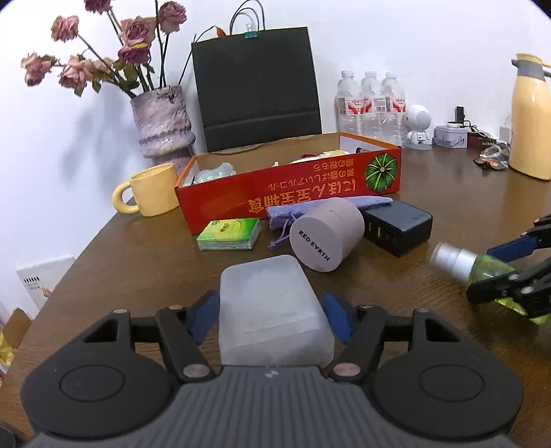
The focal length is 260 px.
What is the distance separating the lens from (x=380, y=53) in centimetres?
54.6

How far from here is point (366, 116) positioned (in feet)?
1.910

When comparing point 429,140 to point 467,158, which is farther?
point 429,140

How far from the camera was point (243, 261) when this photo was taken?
26.6 cm

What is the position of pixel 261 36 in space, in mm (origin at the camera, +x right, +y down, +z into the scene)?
(-24, -405, 421)

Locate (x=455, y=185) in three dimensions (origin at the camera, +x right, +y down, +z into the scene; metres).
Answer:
(0.325, -0.084, 0.370)

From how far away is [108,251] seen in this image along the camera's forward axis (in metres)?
0.339

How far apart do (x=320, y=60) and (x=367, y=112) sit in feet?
0.603

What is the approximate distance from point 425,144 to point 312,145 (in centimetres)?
37.6

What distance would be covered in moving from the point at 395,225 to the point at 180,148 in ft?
1.509

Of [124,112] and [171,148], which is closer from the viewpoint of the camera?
[171,148]

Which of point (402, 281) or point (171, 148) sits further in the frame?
point (171, 148)

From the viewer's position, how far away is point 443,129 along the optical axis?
62.4 cm

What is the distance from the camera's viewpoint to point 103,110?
0.524 meters

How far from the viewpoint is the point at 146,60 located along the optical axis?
1.215ft

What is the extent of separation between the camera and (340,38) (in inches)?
20.53

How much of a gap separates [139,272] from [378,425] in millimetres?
300
